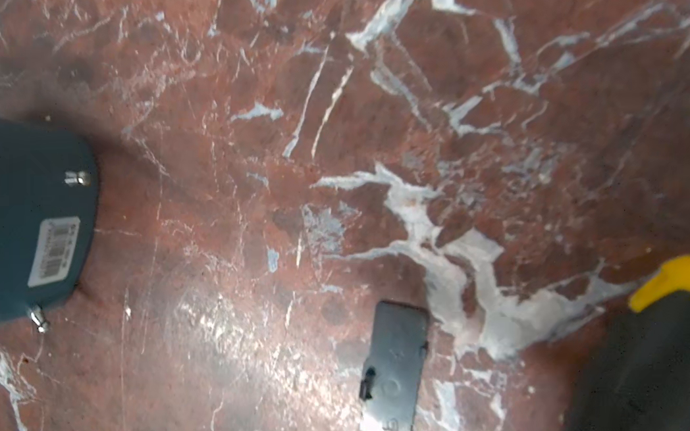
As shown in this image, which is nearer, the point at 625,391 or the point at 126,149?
the point at 625,391

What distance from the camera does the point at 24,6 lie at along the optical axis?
199 mm

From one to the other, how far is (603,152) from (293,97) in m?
0.10

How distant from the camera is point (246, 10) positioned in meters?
0.17

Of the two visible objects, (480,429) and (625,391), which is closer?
(625,391)

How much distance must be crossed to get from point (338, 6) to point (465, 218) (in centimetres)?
8.1

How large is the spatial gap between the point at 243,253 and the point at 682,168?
13.7 centimetres

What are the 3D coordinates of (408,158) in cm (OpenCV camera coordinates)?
(2.0, -1.7, 15.5)

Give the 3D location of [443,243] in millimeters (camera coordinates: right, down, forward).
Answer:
(31, 9, 154)

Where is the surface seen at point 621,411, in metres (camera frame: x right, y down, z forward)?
(0.067, 0.046, 0.123)

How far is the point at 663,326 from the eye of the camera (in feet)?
0.40

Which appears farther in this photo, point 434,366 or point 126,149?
point 126,149

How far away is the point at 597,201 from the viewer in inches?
5.62

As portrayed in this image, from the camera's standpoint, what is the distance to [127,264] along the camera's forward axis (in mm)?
188

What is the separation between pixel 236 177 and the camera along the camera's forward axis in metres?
0.17

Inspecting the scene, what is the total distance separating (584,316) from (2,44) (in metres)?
0.28

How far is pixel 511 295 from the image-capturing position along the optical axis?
0.15 metres

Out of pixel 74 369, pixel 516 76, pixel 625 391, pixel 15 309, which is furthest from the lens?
pixel 74 369

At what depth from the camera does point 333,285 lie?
0.536 ft

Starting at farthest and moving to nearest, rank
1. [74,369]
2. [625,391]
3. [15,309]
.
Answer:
1. [74,369]
2. [15,309]
3. [625,391]

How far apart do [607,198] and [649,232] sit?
13 mm

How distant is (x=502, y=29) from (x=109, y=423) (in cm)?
22.1

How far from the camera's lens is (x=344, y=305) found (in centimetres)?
16.3
